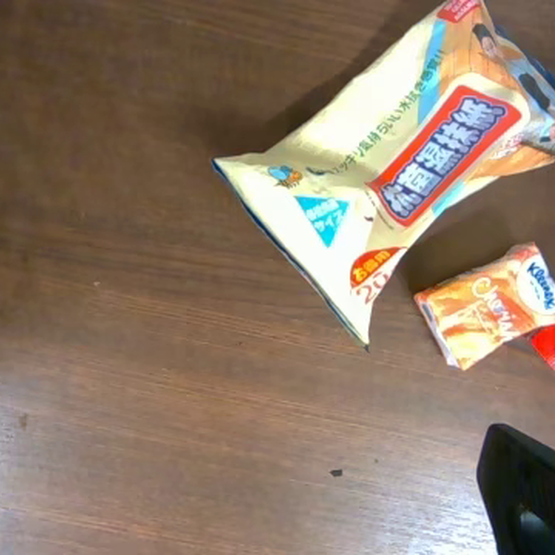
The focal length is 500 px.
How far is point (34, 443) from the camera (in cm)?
34.2
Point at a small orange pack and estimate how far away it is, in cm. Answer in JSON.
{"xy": [494, 302], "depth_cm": 29.7}
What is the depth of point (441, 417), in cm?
33.5
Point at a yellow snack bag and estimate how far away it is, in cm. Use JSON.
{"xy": [449, 117], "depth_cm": 28.0}
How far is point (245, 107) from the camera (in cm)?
32.6
